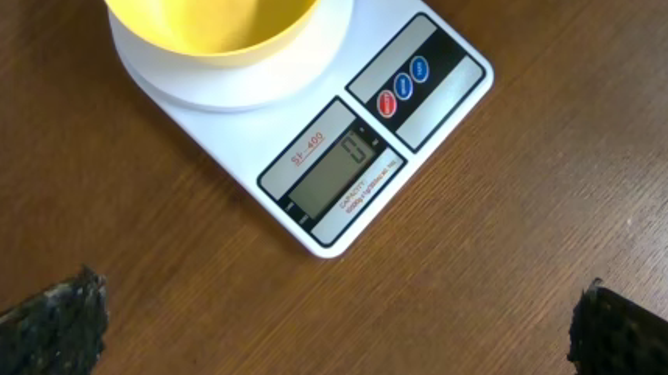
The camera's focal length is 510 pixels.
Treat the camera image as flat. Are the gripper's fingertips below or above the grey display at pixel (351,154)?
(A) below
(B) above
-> (A)
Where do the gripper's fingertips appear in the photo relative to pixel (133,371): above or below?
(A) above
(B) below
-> (A)
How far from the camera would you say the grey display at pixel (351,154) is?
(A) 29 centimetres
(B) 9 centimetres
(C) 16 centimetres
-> (A)
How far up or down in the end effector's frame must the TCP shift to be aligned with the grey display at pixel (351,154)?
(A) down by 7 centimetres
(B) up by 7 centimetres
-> (A)
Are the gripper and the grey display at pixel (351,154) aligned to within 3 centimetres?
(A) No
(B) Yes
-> (A)
